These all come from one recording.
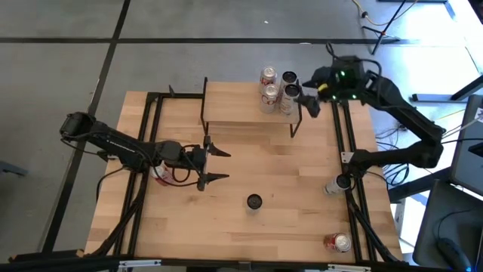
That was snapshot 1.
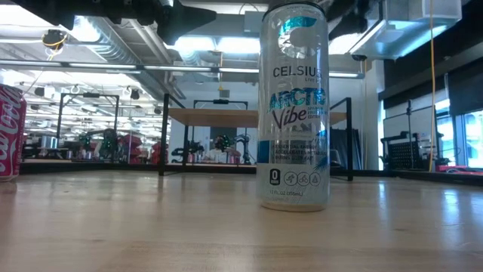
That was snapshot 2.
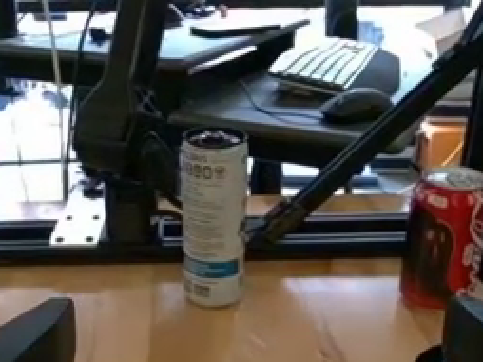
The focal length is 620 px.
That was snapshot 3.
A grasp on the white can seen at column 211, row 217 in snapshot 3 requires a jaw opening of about 0.055 meters.
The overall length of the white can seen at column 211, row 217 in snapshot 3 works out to 0.161 meters.
